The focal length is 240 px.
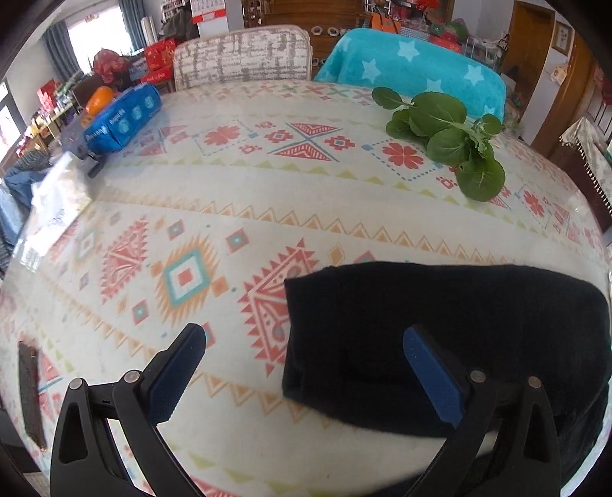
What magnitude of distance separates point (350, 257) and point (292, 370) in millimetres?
103

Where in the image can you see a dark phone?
[31, 394]

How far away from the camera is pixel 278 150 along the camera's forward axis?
263 mm

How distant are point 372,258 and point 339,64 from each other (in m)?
0.53

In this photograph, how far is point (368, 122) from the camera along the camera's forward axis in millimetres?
297

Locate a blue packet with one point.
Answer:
(122, 119)

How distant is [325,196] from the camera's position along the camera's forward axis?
0.23m

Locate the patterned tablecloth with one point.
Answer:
(237,199)

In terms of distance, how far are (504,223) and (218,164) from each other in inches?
14.23

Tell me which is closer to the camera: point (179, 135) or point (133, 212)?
point (133, 212)

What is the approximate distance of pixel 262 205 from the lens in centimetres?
22.1

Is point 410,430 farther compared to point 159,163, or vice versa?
point 159,163

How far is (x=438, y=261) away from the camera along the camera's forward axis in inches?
7.47

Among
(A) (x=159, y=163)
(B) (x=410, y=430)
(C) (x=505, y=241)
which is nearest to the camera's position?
(B) (x=410, y=430)

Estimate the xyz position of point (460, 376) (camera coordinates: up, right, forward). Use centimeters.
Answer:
(-4.3, 5.6, 6.2)

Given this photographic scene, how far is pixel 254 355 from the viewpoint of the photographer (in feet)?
0.52

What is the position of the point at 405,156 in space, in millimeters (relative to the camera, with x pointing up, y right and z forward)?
(128, 128, 259)

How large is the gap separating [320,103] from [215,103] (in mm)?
196

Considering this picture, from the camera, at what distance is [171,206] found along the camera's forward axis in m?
0.23

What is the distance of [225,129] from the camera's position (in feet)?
0.97
